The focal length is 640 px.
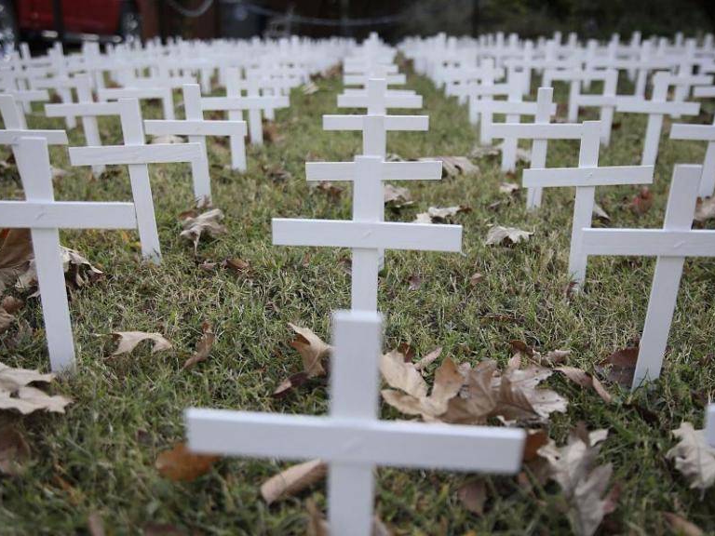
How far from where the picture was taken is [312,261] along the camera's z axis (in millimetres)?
2839

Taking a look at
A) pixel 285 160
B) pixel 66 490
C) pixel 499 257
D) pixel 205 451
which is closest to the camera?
pixel 205 451

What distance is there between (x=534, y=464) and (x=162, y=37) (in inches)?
751

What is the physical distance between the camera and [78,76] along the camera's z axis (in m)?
4.11

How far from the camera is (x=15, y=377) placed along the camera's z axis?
1.86 metres

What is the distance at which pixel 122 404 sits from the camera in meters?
1.89

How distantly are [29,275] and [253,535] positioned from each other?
1.61m

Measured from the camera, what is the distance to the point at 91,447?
5.70 feet

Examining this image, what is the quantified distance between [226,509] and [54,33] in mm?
10663

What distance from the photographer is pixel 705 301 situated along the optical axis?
2.60m

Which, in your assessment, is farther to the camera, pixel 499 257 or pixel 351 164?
pixel 499 257

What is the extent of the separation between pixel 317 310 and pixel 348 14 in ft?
85.3

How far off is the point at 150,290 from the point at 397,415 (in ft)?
4.10

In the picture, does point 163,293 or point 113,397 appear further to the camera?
point 163,293

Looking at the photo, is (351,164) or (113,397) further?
(351,164)

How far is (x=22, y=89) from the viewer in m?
5.95

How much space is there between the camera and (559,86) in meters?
9.59

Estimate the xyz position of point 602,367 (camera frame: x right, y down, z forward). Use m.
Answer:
(0.82, 0.33, 2.14)

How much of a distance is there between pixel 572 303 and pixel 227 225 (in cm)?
170

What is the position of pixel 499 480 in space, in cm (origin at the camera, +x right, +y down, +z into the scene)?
(37, 55, 166)

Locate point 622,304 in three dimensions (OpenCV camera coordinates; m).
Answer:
(1.06, 0.15, 2.54)

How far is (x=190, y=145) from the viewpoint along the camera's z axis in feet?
9.13

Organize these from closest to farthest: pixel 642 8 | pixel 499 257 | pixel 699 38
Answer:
pixel 499 257 → pixel 699 38 → pixel 642 8
